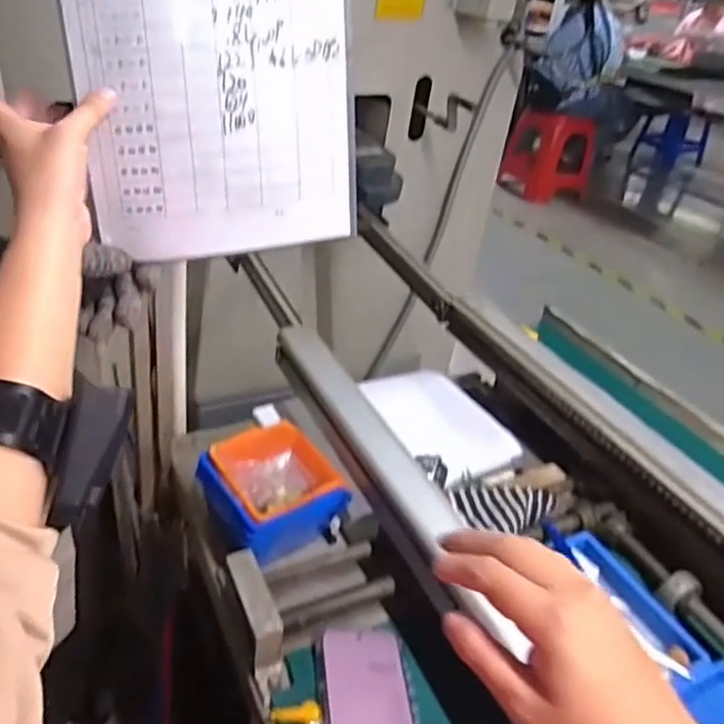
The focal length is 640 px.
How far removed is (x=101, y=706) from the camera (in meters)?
1.165

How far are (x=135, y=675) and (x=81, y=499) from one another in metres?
0.995

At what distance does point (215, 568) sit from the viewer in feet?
2.275

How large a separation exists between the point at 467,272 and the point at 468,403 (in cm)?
77.7

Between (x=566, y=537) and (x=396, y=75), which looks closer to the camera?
(x=566, y=537)

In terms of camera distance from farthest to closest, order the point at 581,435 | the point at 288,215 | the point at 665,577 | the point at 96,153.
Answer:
the point at 581,435 > the point at 665,577 > the point at 288,215 > the point at 96,153

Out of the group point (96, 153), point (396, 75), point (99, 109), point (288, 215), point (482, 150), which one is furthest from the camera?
point (482, 150)

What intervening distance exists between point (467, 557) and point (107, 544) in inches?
38.63

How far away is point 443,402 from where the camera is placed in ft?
3.186

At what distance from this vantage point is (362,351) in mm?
1705

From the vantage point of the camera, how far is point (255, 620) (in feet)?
1.902

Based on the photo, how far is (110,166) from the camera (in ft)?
1.465

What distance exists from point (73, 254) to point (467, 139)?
127.7 cm

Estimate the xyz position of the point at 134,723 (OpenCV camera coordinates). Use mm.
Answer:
(-407, 633, 1160)

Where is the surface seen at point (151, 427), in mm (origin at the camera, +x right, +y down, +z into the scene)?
(-254, 77, 756)

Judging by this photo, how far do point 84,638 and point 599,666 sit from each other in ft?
3.619

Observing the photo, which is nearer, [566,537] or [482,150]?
[566,537]

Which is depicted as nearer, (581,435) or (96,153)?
(96,153)

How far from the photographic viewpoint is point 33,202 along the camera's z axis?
356 millimetres

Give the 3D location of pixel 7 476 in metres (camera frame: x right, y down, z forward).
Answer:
(-0.194, 0.063, 0.335)

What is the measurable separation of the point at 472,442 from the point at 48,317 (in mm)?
678

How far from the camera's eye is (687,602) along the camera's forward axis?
72.1 cm

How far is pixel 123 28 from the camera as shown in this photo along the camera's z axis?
402 millimetres
